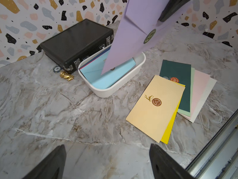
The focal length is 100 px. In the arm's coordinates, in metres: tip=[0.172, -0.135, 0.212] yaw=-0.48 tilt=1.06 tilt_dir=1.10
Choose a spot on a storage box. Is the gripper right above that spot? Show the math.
Storage box: pixel (113, 90)
Going straight down, the gripper lands at: (108, 159)
Offset right in the picture ≈ 0.018 m
Offset up in the picture ≈ 0.184 m
Picture right, in the arm's axes = (cos(yaw), sin(yaw)) = (cos(-0.48), sin(-0.48)) = (0.887, -0.462)
Picture up, in the arm's axes = (-sin(yaw), cos(yaw)) = (0.462, 0.887)
Move = offset right · picture right + offset up · picture up = 0.018 · (0.887, -0.462) + 0.184 · (0.462, 0.887) = (0.101, 0.155) m
Target = tip + move = (0.172, -0.135) + (0.101, 0.155) = (0.273, 0.020) m
Distance to move = √(0.101² + 0.155²) = 0.185 m
Lined up (within 0.02 m)? 0.185 ≥ 0.02, so no
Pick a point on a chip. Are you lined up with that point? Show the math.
Chip: pixel (57, 68)
Going straight down, the gripper lands at: (108, 159)
Offset right in the picture ≈ -0.226 m
Offset up in the picture ≈ 0.317 m
Picture right, in the arm's axes = (cos(yaw), sin(yaw)) = (cos(-0.48), sin(-0.48)) = (0.887, -0.462)
Picture up, in the arm's axes = (-sin(yaw), cos(yaw)) = (0.462, 0.887)
Move = offset right · picture right + offset up · picture up = -0.226 · (0.887, -0.462) + 0.317 · (0.462, 0.887) = (-0.054, 0.386) m
Target = tip + move = (0.172, -0.135) + (-0.054, 0.386) = (0.118, 0.251) m
Distance to move = √((-0.054)² + 0.386²) = 0.390 m
Lined up (within 0.02 m)? 0.390 ≥ 0.02, so no
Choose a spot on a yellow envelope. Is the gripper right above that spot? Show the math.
Yellow envelope: pixel (167, 133)
Going straight down, the gripper lands at: (108, 159)
Offset right in the picture ≈ 0.173 m
Offset up in the picture ≈ 0.061 m
Picture right, in the arm's axes = (cos(yaw), sin(yaw)) = (cos(-0.48), sin(-0.48)) = (0.887, -0.462)
Picture up, in the arm's axes = (-sin(yaw), cos(yaw)) = (0.462, 0.887)
Move = offset right · picture right + offset up · picture up = 0.173 · (0.887, -0.462) + 0.061 · (0.462, 0.887) = (0.182, -0.026) m
Target = tip + move = (0.172, -0.135) + (0.182, -0.026) = (0.354, -0.161) m
Distance to move = √(0.182² + (-0.026)²) = 0.184 m
Lined up (within 0.02 m)? 0.184 ≥ 0.02, so no
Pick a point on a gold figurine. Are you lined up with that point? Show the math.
Gold figurine: pixel (66, 75)
Going straight down, the gripper lands at: (108, 159)
Offset right in the picture ≈ -0.168 m
Offset up in the picture ≈ 0.269 m
Picture right, in the arm's axes = (cos(yaw), sin(yaw)) = (cos(-0.48), sin(-0.48)) = (0.887, -0.462)
Picture up, in the arm's axes = (-sin(yaw), cos(yaw)) = (0.462, 0.887)
Move = offset right · picture right + offset up · picture up = -0.168 · (0.887, -0.462) + 0.269 · (0.462, 0.887) = (-0.025, 0.316) m
Target = tip + move = (0.172, -0.135) + (-0.025, 0.316) = (0.147, 0.181) m
Distance to move = √((-0.025)² + 0.316²) = 0.317 m
Lined up (within 0.02 m)? 0.317 ≥ 0.02, so no
